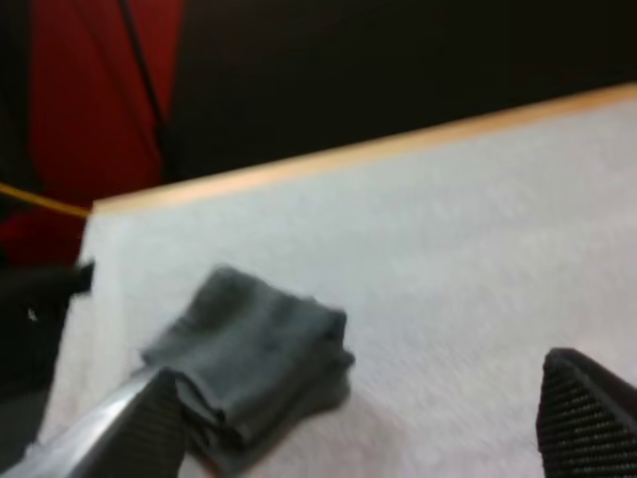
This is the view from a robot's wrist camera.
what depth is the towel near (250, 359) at 516 mm or so.
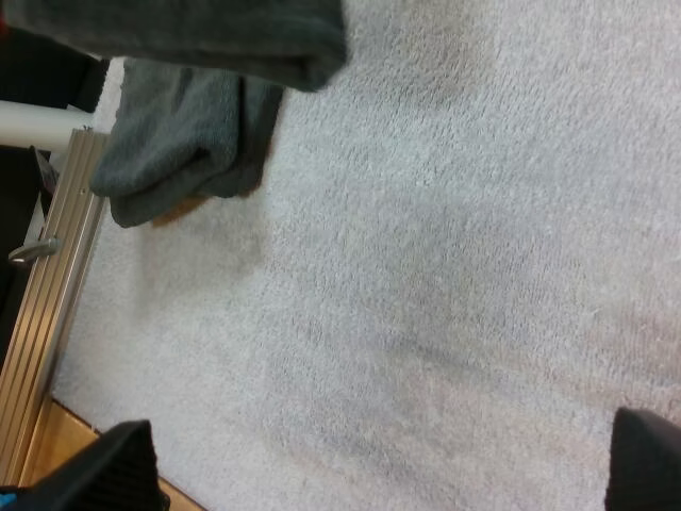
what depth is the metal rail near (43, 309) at 682 mm or so.
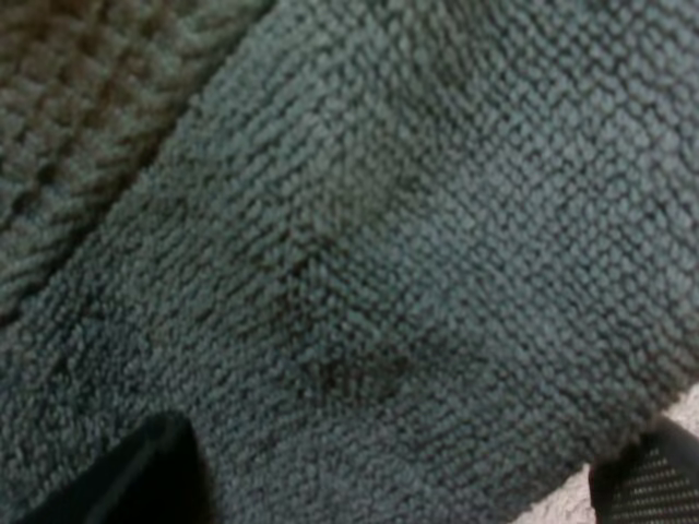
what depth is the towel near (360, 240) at 93 mm or so.
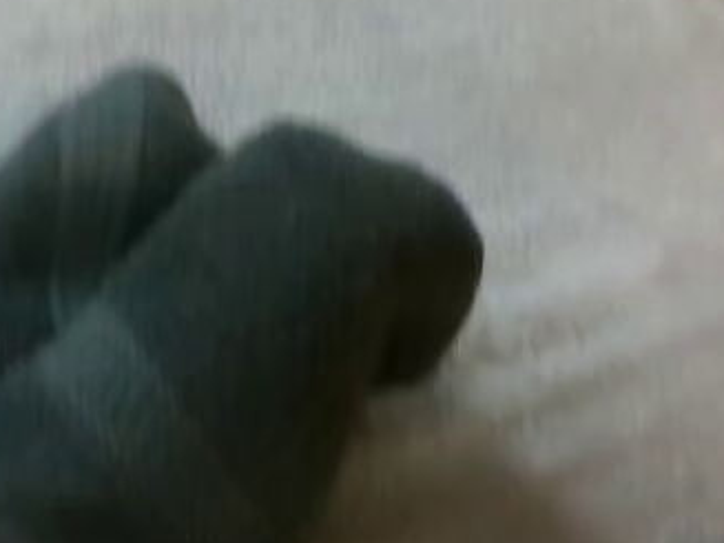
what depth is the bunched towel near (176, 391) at 348 mm or so.
